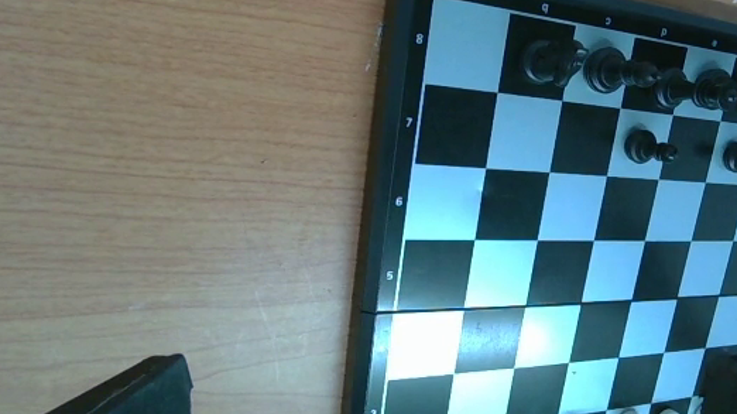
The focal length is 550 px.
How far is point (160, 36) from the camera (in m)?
0.190
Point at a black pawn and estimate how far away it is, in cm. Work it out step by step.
Pixel: (640, 146)
Opposite edges: (627, 138), (668, 162)
Size in pixels = sqrt((668 - 627)**2 + (162 - 138)**2) = 48 px
Physical size ~ 2.2 cm
Distance from the camera = focal length * physical size / size in pixels = 550 * 2.2 / 48 = 25.2 cm
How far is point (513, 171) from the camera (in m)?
0.237
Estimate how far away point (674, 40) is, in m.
0.251
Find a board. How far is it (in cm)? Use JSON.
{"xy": [552, 283], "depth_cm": 26.0}
